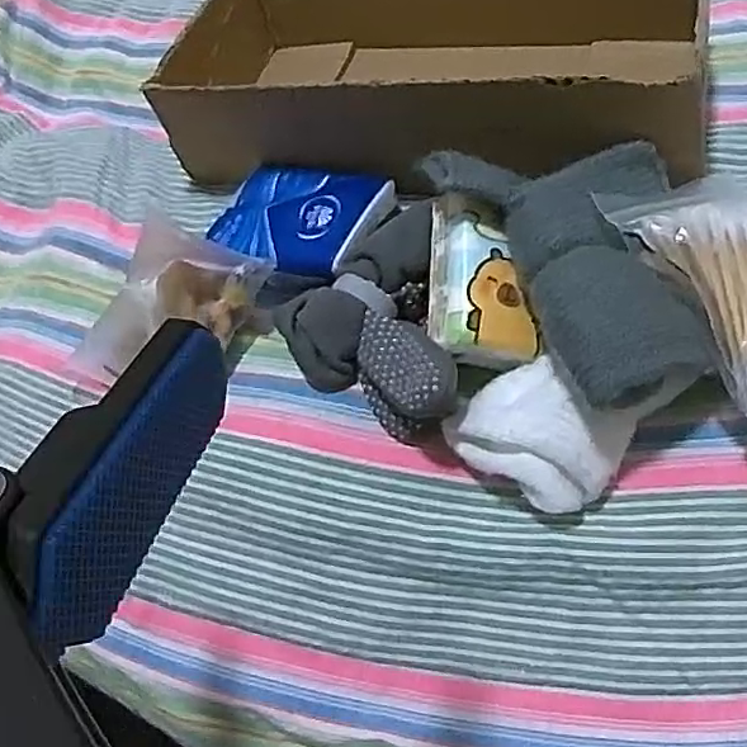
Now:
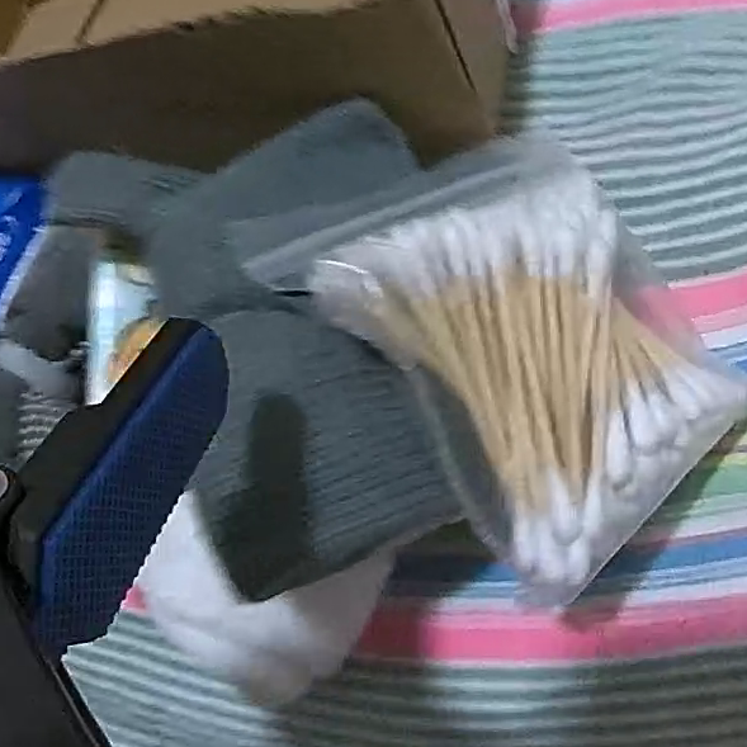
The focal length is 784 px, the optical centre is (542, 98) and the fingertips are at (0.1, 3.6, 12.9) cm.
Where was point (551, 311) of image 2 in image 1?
out of view
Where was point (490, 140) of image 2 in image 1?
[700, 178]
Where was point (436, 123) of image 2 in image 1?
[675, 164]
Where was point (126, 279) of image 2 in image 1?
[478, 233]
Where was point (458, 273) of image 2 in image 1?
[715, 236]
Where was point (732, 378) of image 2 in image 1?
out of view
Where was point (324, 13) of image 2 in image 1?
[646, 85]
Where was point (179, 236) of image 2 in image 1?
[541, 204]
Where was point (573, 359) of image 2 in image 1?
out of view
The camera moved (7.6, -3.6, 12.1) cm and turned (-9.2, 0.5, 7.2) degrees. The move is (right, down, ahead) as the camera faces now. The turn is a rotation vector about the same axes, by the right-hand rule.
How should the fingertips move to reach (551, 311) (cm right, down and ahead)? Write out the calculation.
In image 1: out of view, so can't triangulate
Depth: about 14.5 cm
Right of the camera = (x - centre x) * depth / focal length = (551 - 542) * 14.5 / 784 = 0.2 cm
Down from the camera = (y - centre y) * depth / focal length = (311 - 98) * 14.5 / 784 = 3.9 cm
From the fingertips = (right, down, depth) - fingertips = (0.2, 3.9, 14.5) - (0.1, 3.6, 12.9) = (0.1, 0.3, 1.6) cm
Would closing now pinch that exact spot? maybe
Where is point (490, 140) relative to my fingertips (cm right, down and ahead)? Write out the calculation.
In image 1: (700, 178)
Lens distortion: small
Corrected for the turn = (700, 178) rotated by (9.2, -0.5, -7.2) degrees = (694, 32)
Parallax in x = 694 - 490 = 204 px
Pixels from centre = 694 - 542 = 152 px
Depth = (focal length * move right - pixels from centre * move ahead) / parallax = (784 * 7.6 - 152 * 12.1) / 204 = (5958.4 - 1839.2) / 204 = 4119.2 / 204 = 20.2 cm
Right of the camera = (x - centre x) * depth / focal length = (490 - 542) * 20.2 / 784 = -1.3 cm
Down from the camera = (y - centre y) * depth / focal length = (140 - 98) * 20.2 / 784 = 1.1 cm
From the fingertips = (right, down, depth) - fingertips = (-1.3, 1.1, 20.2) - (0.1, 3.6, 12.9) = (-1.4, -2.5, 7.3) cm
Would closing now pinch that exact spot? no
